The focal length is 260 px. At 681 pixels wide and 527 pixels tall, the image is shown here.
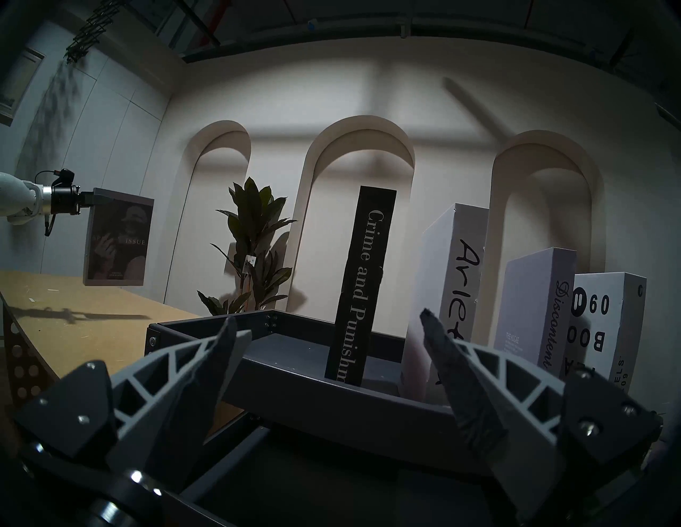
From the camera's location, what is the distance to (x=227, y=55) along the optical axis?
230.7cm

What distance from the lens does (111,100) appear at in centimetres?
176.6

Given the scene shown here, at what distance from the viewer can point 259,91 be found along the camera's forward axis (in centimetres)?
208.7

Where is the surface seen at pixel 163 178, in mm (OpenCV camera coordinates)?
(-1629, -812, 2252)

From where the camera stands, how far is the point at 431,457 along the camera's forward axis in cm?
22.3

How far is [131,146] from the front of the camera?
2.093 m

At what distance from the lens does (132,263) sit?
2.292 feet

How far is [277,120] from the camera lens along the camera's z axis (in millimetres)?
1998

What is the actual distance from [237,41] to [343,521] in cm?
331.7

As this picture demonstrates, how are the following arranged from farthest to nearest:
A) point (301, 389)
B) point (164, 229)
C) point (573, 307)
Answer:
point (164, 229) > point (573, 307) > point (301, 389)

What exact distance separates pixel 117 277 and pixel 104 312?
0.152m

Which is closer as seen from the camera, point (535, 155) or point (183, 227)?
point (535, 155)

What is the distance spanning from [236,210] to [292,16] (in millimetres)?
3500

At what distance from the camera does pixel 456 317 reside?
0.272m

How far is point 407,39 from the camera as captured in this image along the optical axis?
1.793 metres

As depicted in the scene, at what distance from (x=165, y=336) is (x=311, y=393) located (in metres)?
0.204

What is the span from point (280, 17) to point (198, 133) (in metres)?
2.866

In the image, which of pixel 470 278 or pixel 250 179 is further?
pixel 250 179

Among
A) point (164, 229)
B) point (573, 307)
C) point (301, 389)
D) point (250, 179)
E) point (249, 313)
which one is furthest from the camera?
point (164, 229)

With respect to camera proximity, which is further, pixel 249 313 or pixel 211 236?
pixel 211 236

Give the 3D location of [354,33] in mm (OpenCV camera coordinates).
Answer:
(152, -1985, 1943)

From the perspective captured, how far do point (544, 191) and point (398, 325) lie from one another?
1.377 meters

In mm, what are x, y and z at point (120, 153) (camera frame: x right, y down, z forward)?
(-1959, -1008, 2001)
